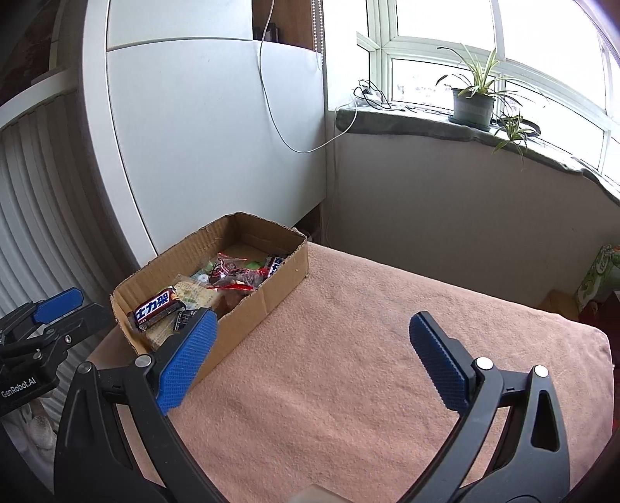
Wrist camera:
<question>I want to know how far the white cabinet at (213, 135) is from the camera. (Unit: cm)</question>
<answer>That's 38.1 centimetres.</answer>
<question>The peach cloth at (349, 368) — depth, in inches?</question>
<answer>9.2 inches.</answer>
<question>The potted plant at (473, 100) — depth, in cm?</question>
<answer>It's roughly 47.9 centimetres from the lens.</answer>
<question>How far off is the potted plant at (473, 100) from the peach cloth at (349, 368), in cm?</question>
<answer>Around 74.3 centimetres.</answer>
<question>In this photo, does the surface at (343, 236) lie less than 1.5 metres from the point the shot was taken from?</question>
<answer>Yep.</answer>
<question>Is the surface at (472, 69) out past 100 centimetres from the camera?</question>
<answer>Nope.</answer>
